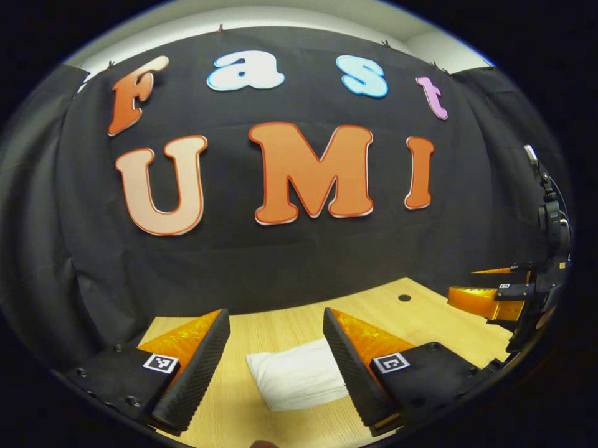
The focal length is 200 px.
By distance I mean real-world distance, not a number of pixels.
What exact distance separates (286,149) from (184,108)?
33.0 centimetres

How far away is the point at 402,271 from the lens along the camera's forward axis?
730mm

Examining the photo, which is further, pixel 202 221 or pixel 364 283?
pixel 364 283

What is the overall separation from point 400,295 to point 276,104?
853mm

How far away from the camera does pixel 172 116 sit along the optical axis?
39.0 centimetres

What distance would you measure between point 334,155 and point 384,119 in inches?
10.60

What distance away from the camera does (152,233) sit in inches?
18.17

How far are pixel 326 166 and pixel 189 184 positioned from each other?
0.372m

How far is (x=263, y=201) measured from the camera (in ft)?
1.683

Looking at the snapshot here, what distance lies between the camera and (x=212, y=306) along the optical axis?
0.589 meters

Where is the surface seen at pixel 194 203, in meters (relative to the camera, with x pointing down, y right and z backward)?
(-0.065, -0.279, -0.474)

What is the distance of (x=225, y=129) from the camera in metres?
0.436

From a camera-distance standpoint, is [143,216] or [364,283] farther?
[364,283]

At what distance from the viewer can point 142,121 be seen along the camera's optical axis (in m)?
0.365

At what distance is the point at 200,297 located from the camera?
569 millimetres

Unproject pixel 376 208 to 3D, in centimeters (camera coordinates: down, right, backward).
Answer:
(-5.5, 24.7, -59.2)
